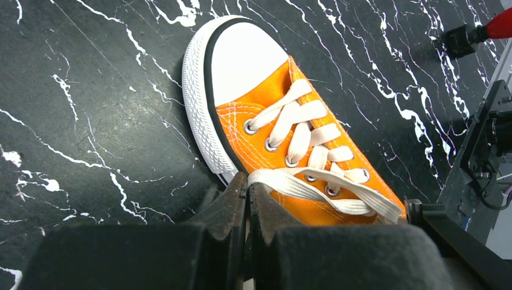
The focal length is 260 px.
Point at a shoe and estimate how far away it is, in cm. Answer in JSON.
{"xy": [269, 132], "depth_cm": 15.8}
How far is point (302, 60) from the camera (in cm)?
22.8
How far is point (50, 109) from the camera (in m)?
0.14
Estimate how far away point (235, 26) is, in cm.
14.9
